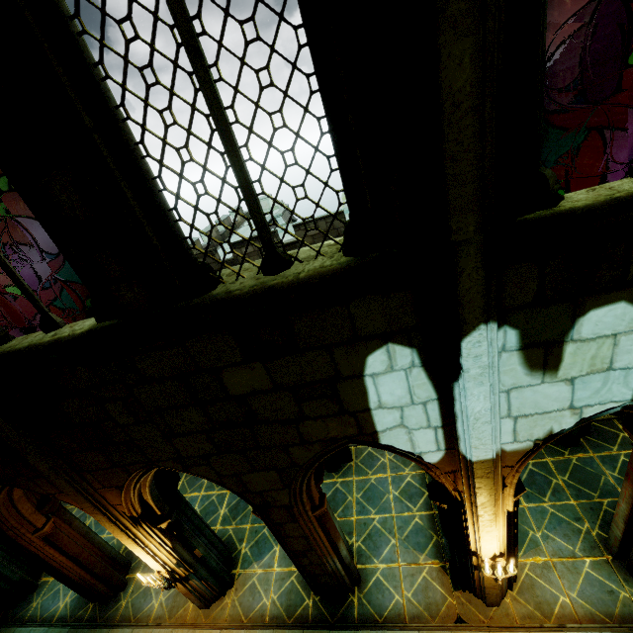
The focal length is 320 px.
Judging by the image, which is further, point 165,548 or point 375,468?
point 375,468

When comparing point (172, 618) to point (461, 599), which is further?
point (172, 618)

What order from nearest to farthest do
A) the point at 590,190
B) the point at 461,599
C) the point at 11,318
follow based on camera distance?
the point at 590,190
the point at 11,318
the point at 461,599

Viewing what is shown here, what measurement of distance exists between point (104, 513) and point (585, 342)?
7.13m

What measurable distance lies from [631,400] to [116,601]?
1116 centimetres

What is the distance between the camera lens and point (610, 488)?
6762mm

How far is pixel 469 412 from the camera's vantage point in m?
3.37

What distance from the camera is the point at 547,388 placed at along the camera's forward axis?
3301 mm

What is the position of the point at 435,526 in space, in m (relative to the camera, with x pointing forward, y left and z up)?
(7.11, -2.68, -4.72)

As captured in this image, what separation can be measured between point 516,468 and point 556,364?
1748 millimetres

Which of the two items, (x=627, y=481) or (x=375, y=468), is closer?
(x=627, y=481)

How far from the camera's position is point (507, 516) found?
470 centimetres

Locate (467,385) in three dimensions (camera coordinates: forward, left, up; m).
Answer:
(3.18, -1.51, -0.69)

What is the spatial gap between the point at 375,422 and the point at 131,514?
478cm

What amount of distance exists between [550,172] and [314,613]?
840 centimetres

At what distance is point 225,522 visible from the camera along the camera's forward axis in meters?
8.68

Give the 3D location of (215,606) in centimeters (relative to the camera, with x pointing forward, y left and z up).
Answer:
(706, 226, -648)

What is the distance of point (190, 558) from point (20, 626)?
5802mm

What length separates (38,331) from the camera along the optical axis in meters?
3.87

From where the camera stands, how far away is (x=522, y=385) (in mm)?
3307

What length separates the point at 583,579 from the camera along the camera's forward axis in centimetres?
572

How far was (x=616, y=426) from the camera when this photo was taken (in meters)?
7.77

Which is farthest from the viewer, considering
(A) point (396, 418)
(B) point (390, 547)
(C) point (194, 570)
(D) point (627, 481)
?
(B) point (390, 547)
